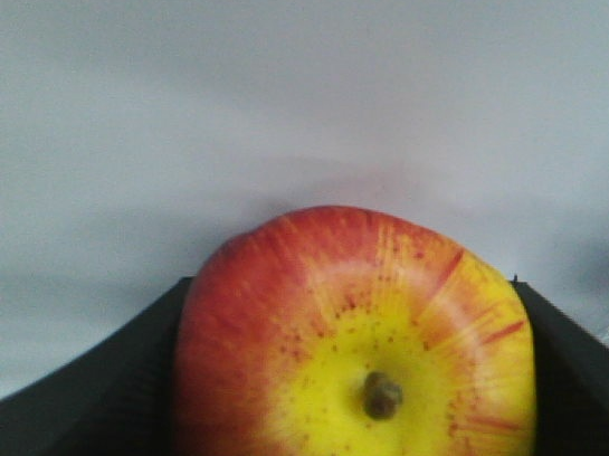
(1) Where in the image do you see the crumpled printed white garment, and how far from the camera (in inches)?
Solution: I don't see the crumpled printed white garment anywhere in the frame.
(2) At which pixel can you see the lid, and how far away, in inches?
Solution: I can't spot any lid.
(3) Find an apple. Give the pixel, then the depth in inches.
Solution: 359,344, 3.7 inches
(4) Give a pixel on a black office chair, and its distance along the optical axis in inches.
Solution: There isn't a black office chair in this view.
